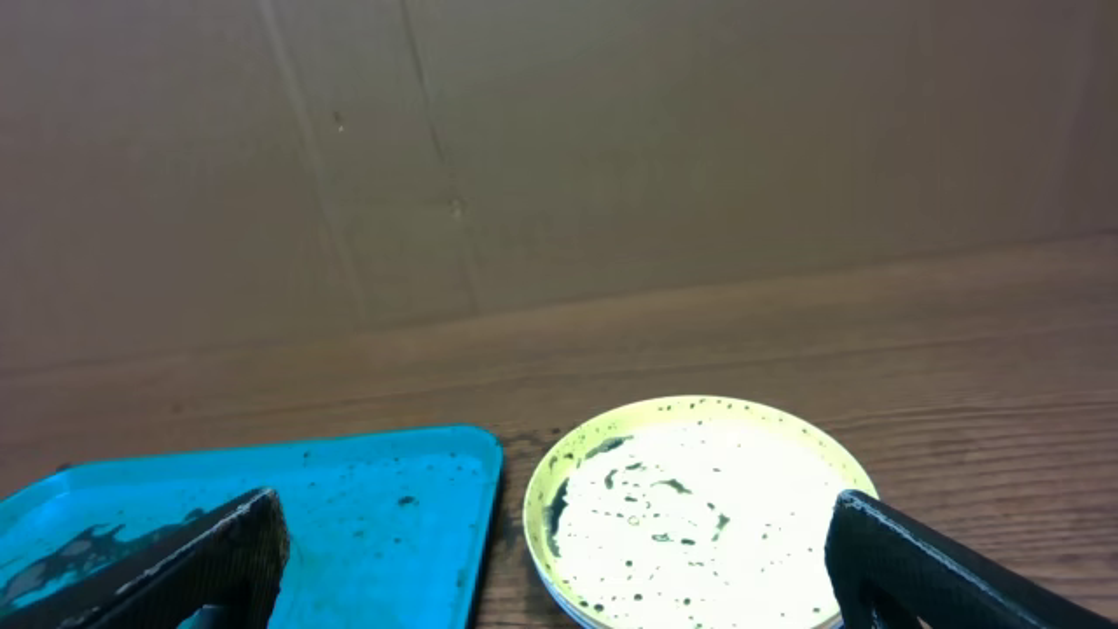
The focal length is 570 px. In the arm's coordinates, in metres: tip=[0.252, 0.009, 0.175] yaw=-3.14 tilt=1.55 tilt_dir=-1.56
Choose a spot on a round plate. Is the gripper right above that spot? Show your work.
Round plate: pixel (685, 490)
Going straight down, the gripper lands: below the image
Gap right in the image ~ 0.045 m
Gap up in the image ~ 0.185 m
Image right, in the arm's axes = (cos(yaw), sin(yaw)) = (cos(-3.14), sin(-3.14)) = (-1.000, -0.002)
Image up, in the arm's axes = (-sin(yaw), cos(yaw)) = (0.002, -1.000)
Move = gap right * image right + gap up * image up = 0.045 * (-1.000, -0.002) + 0.185 * (0.002, -1.000) = (-0.045, -0.185) m
New position = tip + move = (0.252, 0.009) + (-0.045, -0.185) = (0.207, -0.176) m
Distance to move = sqrt((-0.045)**2 + (-0.185)**2) = 0.190 m
Lined up (within 0.02 m)? 0.190 >= 0.02, so no
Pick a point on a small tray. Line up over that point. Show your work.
Small tray: pixel (386, 495)
Going straight down, the gripper lands: below the image
Gap right in the image ~ -0.153 m
Gap up in the image ~ 0.225 m
Image right, in the arm's axes = (cos(yaw), sin(yaw)) = (cos(-3.14), sin(-3.14)) = (-1.000, -0.002)
Image up, in the arm's axes = (-sin(yaw), cos(yaw)) = (0.002, -1.000)
Move = gap right * image right + gap up * image up = -0.153 * (-1.000, -0.002) + 0.225 * (0.002, -1.000) = (0.153, -0.225) m
New position = tip + move = (0.252, 0.009) + (0.153, -0.225) = (0.405, -0.216) m
Distance to move = sqrt(0.153**2 + (-0.225)**2) = 0.272 m
Lined up before moving (within 0.02 m)? 0.272 >= 0.02, so no
